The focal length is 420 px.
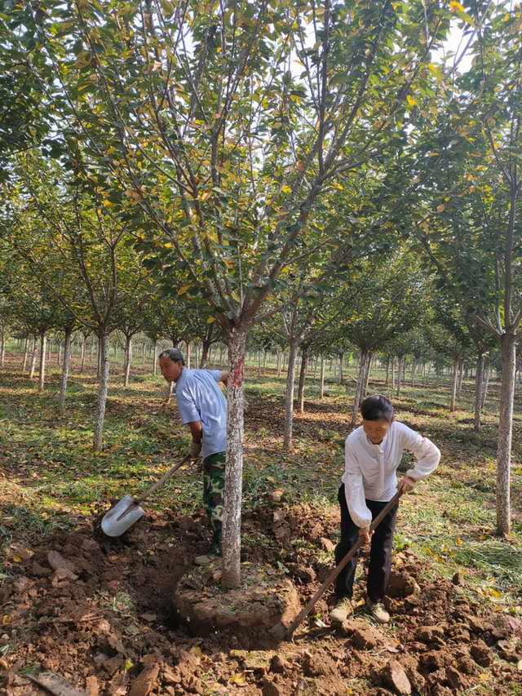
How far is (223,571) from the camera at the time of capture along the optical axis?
3.54 meters

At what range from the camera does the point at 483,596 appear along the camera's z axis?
374cm

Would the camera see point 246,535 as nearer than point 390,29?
No

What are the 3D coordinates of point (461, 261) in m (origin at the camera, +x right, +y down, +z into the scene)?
(2.48, -1.07, 5.17)

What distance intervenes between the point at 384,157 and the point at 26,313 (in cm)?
1328

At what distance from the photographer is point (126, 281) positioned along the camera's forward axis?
8.23 metres

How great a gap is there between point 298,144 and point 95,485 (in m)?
5.06

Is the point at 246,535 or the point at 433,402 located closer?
the point at 246,535

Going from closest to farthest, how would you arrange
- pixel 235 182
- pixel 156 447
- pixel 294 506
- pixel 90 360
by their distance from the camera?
pixel 235 182, pixel 294 506, pixel 156 447, pixel 90 360

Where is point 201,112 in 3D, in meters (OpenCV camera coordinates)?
(-0.54, -2.13, 3.78)

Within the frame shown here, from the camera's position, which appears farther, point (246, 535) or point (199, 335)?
point (199, 335)

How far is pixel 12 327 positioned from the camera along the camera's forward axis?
2148 cm

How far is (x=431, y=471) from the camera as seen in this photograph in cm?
334

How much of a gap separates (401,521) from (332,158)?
447 centimetres

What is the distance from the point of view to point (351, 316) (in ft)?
34.1

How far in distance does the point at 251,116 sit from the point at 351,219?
59.7 inches

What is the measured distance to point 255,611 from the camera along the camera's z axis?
319 cm

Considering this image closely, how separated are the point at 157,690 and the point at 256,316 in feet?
8.87

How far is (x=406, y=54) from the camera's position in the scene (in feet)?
11.0

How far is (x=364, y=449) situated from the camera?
338 cm

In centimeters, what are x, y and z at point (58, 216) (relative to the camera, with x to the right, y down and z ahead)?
(-306, -198, 630)

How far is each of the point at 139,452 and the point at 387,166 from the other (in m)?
6.54

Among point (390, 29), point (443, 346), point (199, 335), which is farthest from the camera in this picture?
point (443, 346)
